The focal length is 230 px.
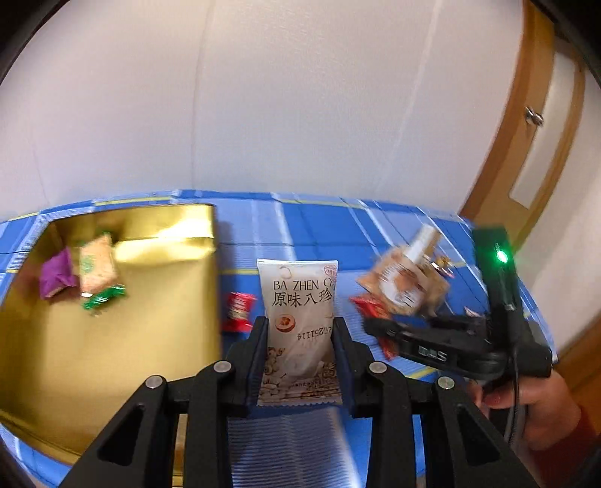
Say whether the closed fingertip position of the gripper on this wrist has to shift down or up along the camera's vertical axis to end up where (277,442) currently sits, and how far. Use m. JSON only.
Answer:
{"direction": "down", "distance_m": 0.110}

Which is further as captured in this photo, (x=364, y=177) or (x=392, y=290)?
(x=364, y=177)

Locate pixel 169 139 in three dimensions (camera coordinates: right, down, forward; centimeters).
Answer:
(-22.0, -20.8, 30.9)

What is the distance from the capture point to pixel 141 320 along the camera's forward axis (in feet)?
0.623

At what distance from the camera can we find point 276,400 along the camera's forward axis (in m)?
0.103

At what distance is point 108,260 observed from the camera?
20.2cm

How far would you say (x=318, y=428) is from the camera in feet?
0.514

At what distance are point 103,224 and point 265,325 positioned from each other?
28.0 centimetres

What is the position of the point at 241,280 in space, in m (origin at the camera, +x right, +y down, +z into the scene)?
(-0.064, 0.022, 0.254)

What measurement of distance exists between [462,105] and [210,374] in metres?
0.650

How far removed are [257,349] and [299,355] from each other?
3.0 cm

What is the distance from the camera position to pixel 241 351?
8.7 cm

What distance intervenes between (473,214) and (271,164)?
726mm

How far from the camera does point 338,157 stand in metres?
0.417

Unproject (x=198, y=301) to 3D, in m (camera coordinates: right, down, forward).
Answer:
(-0.104, 0.042, 0.221)

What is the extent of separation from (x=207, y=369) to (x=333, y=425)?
14.7 cm

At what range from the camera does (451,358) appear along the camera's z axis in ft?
0.385

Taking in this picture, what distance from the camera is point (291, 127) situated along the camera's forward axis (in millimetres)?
353

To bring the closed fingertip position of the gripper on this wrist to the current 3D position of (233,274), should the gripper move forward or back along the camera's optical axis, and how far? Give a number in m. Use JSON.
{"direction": "forward", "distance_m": 0.126}

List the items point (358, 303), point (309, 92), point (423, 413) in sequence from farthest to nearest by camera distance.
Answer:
point (309, 92) > point (358, 303) > point (423, 413)

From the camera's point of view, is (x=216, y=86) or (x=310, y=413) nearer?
(x=310, y=413)

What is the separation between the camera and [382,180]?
1.567ft

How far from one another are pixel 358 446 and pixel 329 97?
477 millimetres

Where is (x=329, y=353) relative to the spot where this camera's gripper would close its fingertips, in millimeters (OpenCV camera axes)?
(16, 13, -18)

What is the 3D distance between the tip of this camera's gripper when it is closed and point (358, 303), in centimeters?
13.9

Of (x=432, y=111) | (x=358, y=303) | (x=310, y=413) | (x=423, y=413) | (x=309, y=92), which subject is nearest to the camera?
(x=423, y=413)

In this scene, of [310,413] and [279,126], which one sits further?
[279,126]
